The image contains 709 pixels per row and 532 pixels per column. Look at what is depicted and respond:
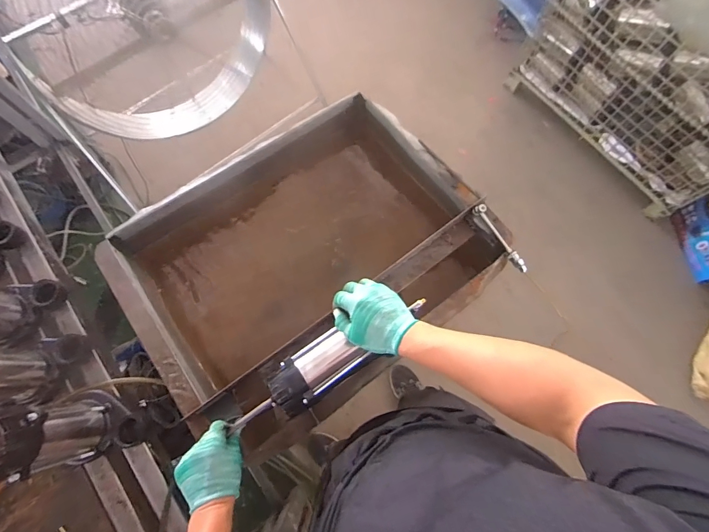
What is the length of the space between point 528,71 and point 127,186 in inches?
76.79

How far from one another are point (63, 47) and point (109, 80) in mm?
150

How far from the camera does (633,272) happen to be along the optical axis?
156.4 cm

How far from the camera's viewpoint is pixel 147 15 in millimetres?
1084

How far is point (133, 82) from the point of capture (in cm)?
124.8

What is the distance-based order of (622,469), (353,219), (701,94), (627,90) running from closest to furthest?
1. (622,469)
2. (353,219)
3. (701,94)
4. (627,90)

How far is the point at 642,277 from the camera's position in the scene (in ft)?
5.068

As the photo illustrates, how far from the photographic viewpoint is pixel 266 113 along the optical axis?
67.95 inches

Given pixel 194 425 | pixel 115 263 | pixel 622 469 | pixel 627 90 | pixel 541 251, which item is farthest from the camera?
pixel 541 251

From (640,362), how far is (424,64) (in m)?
1.626

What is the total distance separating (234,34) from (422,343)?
134.0cm

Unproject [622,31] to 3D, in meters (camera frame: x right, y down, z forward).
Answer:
(0.947, -0.828, 1.274)

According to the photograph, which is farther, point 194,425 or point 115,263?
point 115,263

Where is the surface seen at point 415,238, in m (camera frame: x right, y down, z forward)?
(0.157, -0.070, 0.926)

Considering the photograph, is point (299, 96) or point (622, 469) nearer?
point (622, 469)

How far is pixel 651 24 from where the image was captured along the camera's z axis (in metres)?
1.197

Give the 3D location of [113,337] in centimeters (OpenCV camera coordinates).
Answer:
(-97.6, 28.9, 146.3)

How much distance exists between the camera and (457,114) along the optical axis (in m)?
1.820

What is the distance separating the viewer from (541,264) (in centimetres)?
166.7

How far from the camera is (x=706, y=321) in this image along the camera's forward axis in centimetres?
141.0

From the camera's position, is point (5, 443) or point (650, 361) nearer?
point (5, 443)

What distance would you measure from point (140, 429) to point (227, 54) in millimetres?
1251

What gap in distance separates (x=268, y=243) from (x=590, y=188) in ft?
5.078
